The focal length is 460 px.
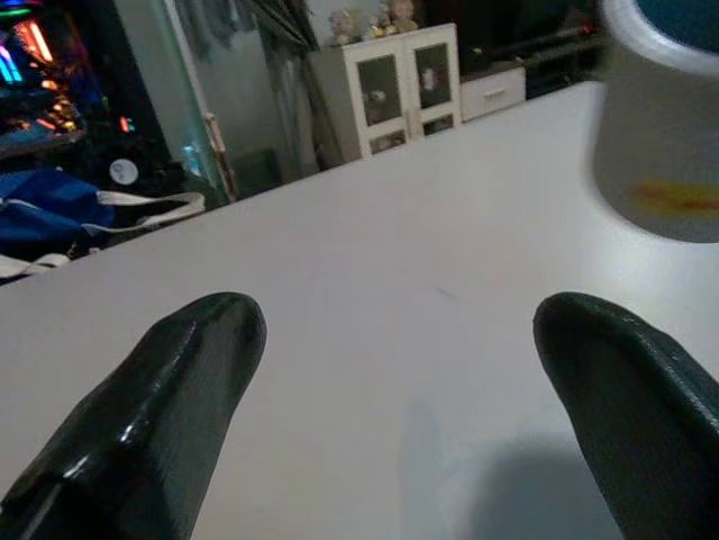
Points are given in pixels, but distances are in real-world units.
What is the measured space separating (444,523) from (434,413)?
6.5 centimetres

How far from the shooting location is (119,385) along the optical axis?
6.4cm

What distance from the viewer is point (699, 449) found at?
0.196 ft

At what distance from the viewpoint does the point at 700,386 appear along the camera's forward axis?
64mm

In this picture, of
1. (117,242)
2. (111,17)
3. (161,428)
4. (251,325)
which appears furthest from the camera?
(111,17)

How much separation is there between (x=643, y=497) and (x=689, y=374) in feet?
0.069

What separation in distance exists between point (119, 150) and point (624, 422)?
1.001m

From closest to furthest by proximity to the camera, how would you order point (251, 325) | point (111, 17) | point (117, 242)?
point (251, 325) → point (117, 242) → point (111, 17)

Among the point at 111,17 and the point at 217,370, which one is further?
the point at 111,17

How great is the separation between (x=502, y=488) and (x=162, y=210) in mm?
752

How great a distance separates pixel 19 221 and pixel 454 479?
2.435 ft

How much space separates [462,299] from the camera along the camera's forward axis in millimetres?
348

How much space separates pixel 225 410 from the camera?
87 millimetres

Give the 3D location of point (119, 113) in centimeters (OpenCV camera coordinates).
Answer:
(-53.3, -33.5, 98.8)

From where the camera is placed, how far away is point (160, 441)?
0.200ft

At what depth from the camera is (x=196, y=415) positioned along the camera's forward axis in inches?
2.80

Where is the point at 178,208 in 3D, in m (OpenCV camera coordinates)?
(-0.322, -0.102, 0.786)

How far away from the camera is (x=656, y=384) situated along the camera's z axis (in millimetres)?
67

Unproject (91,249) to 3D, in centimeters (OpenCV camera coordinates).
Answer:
(-39.6, -2.7, 65.9)

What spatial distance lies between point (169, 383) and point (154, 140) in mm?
1102

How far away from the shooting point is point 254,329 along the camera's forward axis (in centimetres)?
10.1

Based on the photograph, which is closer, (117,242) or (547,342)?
(547,342)

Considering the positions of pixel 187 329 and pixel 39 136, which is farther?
pixel 39 136
